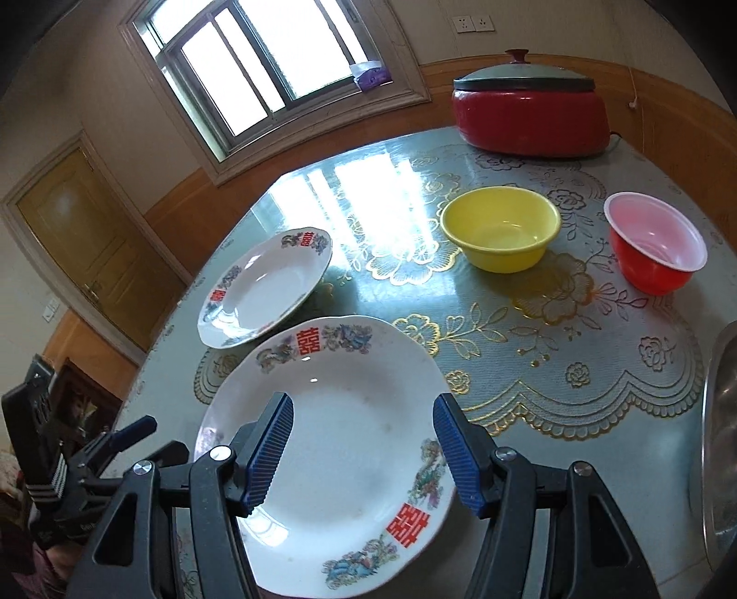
Is the spot at column 291, row 347 at less than 150 millimetres from the camera?
No.
For this image, is the spot at column 288, row 149 less than 2000 millimetres away from the camera?
Yes.
Estimate the camera's range to the spot at column 196, row 478. Give it in mm.
62 millimetres.
If you stretched a string from the spot at column 156, row 149 straight to the spot at column 533, row 390, how long would it be? Give it in mm.
2314 millimetres.
